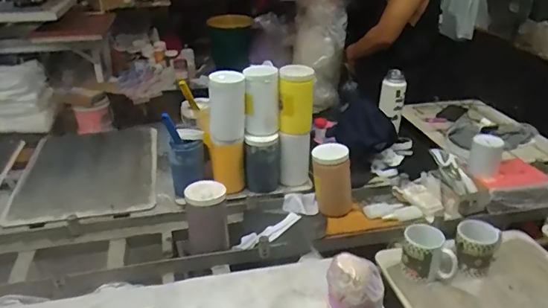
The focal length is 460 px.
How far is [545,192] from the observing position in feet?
3.973

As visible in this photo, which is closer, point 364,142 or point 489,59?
point 364,142

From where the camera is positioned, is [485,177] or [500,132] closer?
[485,177]

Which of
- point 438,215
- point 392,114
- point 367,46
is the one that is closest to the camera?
point 438,215

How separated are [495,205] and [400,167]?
310 mm

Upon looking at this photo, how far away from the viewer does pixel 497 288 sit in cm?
97.5

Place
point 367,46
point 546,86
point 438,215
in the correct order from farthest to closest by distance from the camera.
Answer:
1. point 546,86
2. point 367,46
3. point 438,215

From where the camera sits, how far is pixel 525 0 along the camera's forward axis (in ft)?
6.547

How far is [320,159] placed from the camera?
3.903 ft

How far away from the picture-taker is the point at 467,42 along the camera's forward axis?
2.503 meters

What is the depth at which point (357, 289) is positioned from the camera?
626 millimetres

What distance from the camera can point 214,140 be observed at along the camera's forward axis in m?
1.208

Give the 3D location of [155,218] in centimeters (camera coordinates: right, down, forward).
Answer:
(-30.6, 16.6, 117.9)

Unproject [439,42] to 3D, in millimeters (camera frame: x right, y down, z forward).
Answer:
(685, -464, 1895)

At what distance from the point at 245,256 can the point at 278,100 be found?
42.0cm

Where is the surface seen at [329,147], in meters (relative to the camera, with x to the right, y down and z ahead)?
(0.142, -0.016, 1.175)

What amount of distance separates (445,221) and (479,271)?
0.172 metres

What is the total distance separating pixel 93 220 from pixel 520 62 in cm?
212.9

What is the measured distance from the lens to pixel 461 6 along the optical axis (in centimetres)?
247.0

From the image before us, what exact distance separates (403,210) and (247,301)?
0.509m

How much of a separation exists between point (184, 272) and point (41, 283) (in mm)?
302

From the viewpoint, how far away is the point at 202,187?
3.436 feet

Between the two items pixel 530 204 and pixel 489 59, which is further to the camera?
pixel 489 59
